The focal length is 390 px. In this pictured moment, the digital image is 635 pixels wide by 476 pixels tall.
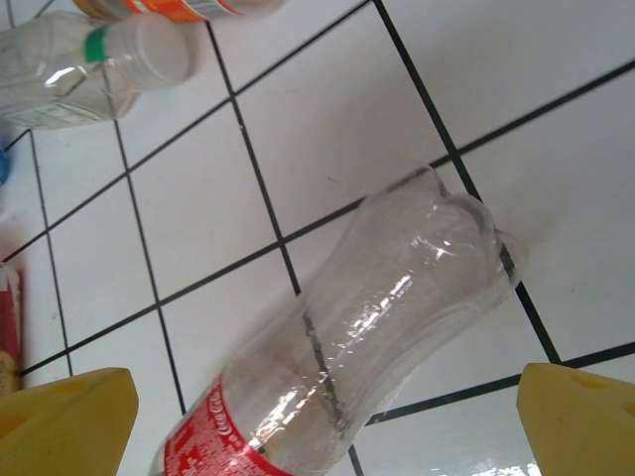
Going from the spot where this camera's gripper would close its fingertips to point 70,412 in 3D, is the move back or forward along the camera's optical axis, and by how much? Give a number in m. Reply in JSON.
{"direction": "back", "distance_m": 0.022}

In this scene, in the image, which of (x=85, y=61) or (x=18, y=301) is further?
(x=18, y=301)

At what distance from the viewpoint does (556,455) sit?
7.9 cm

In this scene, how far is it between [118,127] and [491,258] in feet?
0.894

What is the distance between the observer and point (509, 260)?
16.1cm

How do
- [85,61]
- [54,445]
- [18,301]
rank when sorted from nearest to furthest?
[54,445], [85,61], [18,301]

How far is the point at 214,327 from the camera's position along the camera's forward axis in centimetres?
23.2

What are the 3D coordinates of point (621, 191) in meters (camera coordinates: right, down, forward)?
(0.119, -0.020, 0.152)

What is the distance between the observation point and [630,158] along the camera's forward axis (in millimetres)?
152

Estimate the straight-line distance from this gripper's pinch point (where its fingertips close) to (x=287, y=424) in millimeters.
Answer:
62

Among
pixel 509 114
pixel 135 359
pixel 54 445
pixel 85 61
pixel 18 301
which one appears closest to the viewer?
pixel 54 445

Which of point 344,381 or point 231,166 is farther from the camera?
point 231,166

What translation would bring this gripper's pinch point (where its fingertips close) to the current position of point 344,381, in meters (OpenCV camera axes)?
(0.009, 0.020, 0.059)

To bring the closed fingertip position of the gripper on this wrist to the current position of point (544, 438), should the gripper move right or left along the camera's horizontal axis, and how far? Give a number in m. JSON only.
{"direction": "right", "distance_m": 0.046}

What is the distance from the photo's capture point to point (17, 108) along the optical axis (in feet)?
0.882

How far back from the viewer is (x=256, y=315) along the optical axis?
220mm

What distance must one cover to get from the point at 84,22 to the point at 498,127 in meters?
0.260

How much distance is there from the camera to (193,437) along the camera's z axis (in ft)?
0.513

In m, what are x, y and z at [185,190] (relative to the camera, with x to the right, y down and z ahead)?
(-0.085, -0.033, 0.253)

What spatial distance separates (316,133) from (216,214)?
0.257 ft

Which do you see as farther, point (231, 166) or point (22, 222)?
point (22, 222)

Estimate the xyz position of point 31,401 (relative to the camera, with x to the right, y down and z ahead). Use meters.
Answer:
(-0.053, 0.030, 0.072)

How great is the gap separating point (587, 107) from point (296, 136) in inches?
5.41

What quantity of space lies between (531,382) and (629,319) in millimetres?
92

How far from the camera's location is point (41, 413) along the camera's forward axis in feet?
0.224

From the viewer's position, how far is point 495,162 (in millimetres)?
173

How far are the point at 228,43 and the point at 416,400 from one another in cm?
23.5
